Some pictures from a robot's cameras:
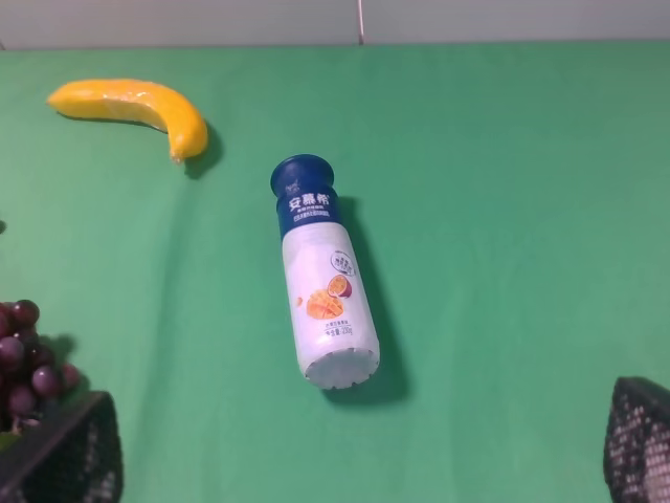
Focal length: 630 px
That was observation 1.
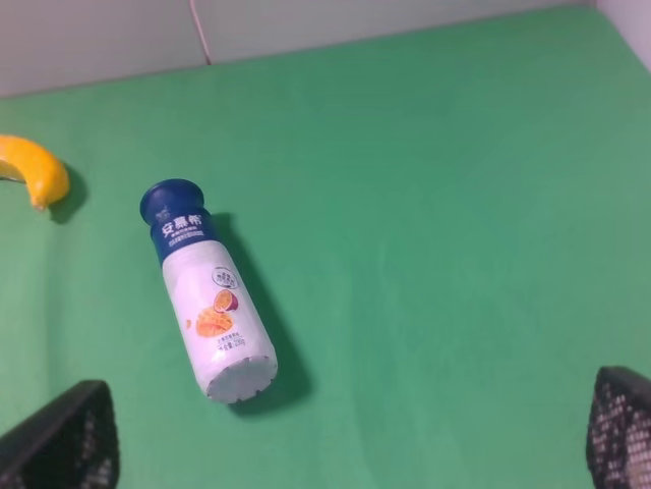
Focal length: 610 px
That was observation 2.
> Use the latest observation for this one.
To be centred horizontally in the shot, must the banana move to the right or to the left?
right
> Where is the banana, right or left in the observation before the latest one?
left
